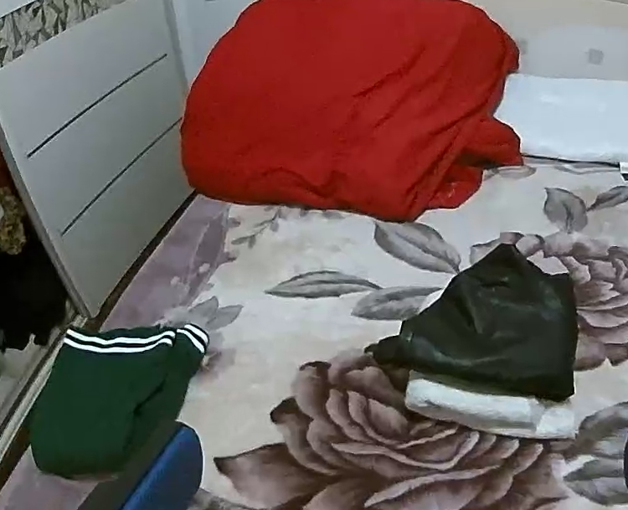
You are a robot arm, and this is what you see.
In this picture, how far from the camera is the white pillow @ (583, 121)? In cm, please. Leave out the unit.
Answer:
122
In this picture, how far from the camera is the red quilt @ (348, 108)? In cm, please. Leave out the unit.
Answer:
117
In this picture, how far from the camera is the wardrobe @ (64, 41)? In cm, please. Leave out the unit.
Answer:
139
In this picture, how far from the camera is the folded white garment @ (491, 405)? In cm, please. Leave out the unit.
Answer:
60
In this picture, how far from the camera is the black garment @ (495, 330)? In cm, please. Leave out the unit.
Answer:
62
In this picture, how far from the camera is the spot at (428, 404)? In cm, please. Leave out the unit.
Answer:
62
Which is nearer to us in this shot, the spot at (501, 234) or the spot at (318, 36)?
Answer:
spot at (501, 234)
Tell me if the spot at (403, 43) is nearer to the camera than 240 centimeters. Answer yes or no.
Answer:
Yes
